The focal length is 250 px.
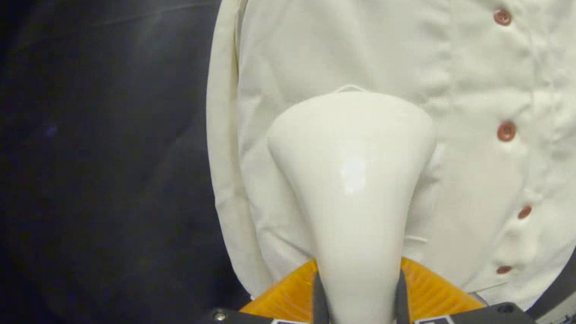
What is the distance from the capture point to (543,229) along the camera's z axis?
0.119 metres

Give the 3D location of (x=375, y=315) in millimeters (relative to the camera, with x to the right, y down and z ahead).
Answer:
(33, 84, 89)

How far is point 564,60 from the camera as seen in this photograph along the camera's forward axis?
0.076 meters

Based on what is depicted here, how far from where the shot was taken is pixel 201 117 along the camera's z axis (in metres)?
0.331

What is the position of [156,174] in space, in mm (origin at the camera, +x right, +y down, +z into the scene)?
(-189, 21, 306)

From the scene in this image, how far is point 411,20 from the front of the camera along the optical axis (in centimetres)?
11.2

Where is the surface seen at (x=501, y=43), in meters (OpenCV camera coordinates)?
(0.130, -0.091, 0.095)

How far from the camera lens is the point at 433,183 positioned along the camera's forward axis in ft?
0.467

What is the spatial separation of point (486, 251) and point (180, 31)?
472mm

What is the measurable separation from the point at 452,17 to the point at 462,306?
18.3 cm

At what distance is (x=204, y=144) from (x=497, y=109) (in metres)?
0.339

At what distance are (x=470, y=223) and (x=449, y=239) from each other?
2.2 cm

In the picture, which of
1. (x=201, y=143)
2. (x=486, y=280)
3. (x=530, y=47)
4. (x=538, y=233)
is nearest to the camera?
(x=530, y=47)

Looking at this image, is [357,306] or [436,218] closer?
[357,306]

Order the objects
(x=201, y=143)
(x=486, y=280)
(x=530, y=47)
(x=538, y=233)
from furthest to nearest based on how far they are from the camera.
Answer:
1. (x=201, y=143)
2. (x=486, y=280)
3. (x=538, y=233)
4. (x=530, y=47)

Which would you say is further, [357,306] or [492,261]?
[492,261]

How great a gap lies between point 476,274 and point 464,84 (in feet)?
0.620

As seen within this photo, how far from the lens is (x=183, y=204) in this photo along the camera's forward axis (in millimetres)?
328

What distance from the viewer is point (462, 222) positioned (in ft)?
0.463

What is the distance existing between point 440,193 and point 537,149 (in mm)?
89

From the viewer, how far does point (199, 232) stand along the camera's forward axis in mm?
339

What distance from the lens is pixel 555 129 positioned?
0.098 meters

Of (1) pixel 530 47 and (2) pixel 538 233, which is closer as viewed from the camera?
(1) pixel 530 47
